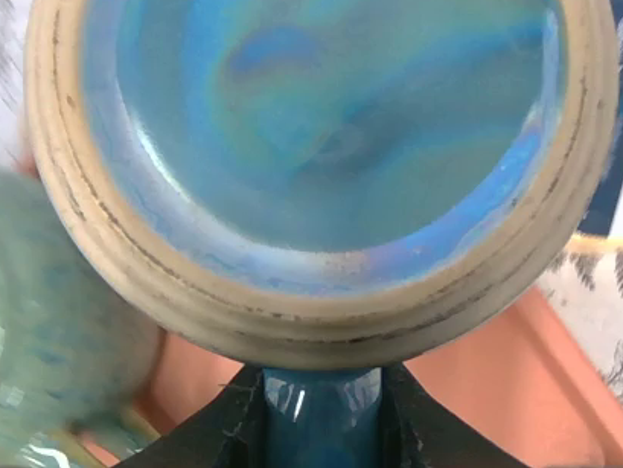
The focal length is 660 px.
Comparing the point at (570, 35) with the point at (87, 450), the object at greater depth is the point at (87, 450).
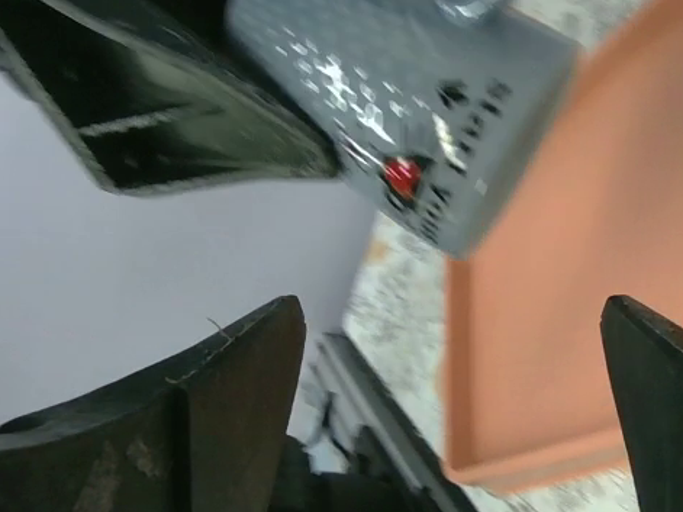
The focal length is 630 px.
Comparing the point at (424, 51) with the point at (460, 408), the object at greater depth is the point at (460, 408).
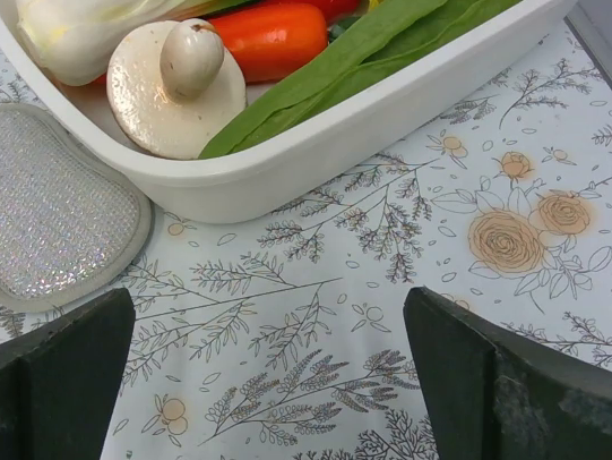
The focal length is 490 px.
Comparing the point at (270, 226) with the point at (25, 358), the object at greater depth is the point at (270, 226).
